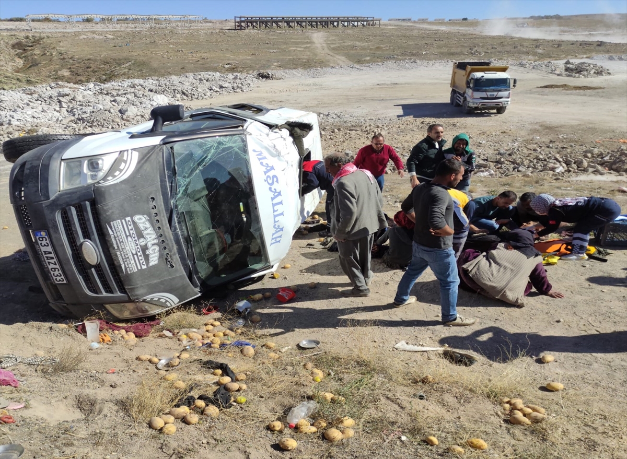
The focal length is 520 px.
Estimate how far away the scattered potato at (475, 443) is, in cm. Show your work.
Opposite edges: (466, 441), (487, 445)
Physical size ≈ 15.2 cm
Size in pixels = √((487 − 466)² + (445 − 441)²) = 21 px
Distance from the camera = focal length × physical size / size in pixels = 520 × 15.2 / 21 = 376.4 cm
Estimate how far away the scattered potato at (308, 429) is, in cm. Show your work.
Opposite edges: (297, 431), (317, 429)
Physical size ≈ 14.3 cm
Size in pixels = √((317 − 297)² + (431 − 429)²) = 20 px
Distance from the camera = focal length × physical size / size in pixels = 520 × 14.3 / 20 = 371.8 cm
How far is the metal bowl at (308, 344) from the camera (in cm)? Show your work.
Opposite edges: (298, 344), (319, 344)
Physical size ≈ 21.7 cm
Size in pixels = 319 − 298 = 21 px
Distance from the camera = focal length × physical size / size in pixels = 520 × 21.7 / 21 = 537.3 cm
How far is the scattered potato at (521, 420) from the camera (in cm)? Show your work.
Opposite edges: (509, 419), (530, 420)
Physical size ≈ 16.0 cm
Size in pixels = √((530 − 509)² + (420 − 419)²) = 21 px
Distance from the camera = focal length × physical size / size in pixels = 520 × 16.0 / 21 = 396.2 cm
